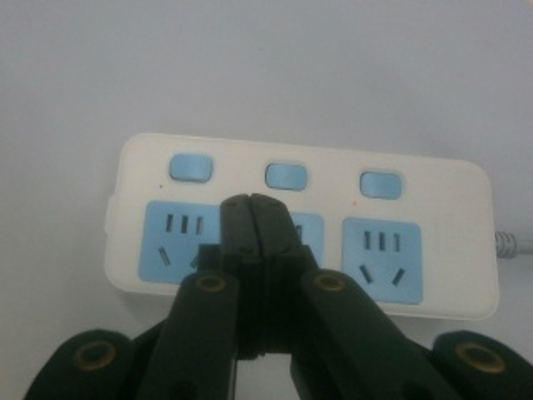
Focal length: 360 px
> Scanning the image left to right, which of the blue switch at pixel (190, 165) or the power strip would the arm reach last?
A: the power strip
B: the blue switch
A
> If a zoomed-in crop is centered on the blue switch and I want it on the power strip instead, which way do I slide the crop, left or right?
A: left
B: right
B
